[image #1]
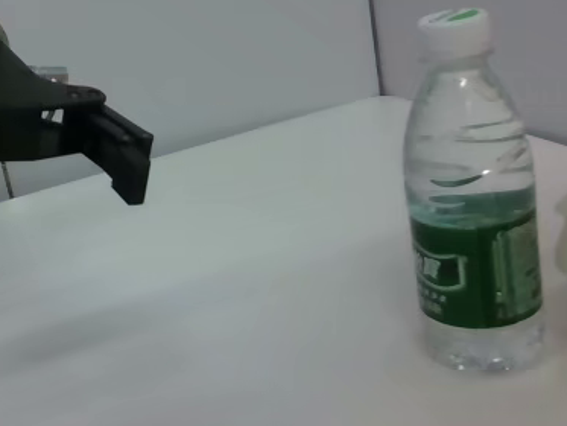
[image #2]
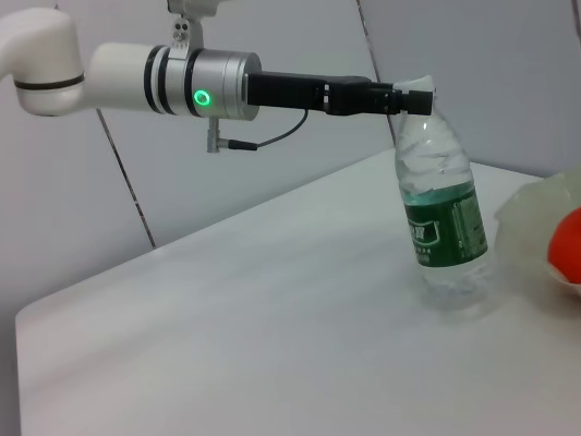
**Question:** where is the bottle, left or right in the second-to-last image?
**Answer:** Right.

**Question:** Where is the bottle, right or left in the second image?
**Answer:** Right.

